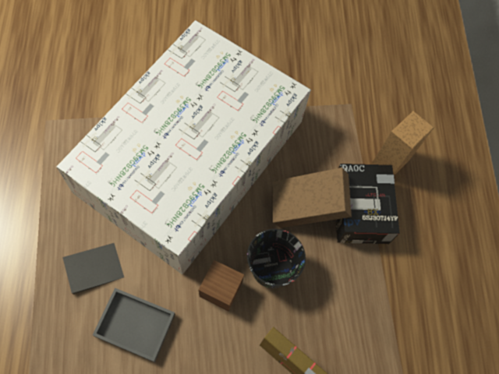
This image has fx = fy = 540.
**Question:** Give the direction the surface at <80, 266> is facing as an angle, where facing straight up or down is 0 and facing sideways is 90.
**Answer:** approx. 8°

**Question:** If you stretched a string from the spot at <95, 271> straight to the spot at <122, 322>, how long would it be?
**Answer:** approx. 2.5 in

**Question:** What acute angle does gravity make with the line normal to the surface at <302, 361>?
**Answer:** approx. 0°

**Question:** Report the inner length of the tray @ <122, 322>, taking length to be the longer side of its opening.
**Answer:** approx. 2.5 in

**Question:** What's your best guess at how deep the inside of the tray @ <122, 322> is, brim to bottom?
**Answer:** approx. 0.4 in

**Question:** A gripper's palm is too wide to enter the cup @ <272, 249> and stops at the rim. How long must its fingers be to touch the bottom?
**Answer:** approx. 1.8 in

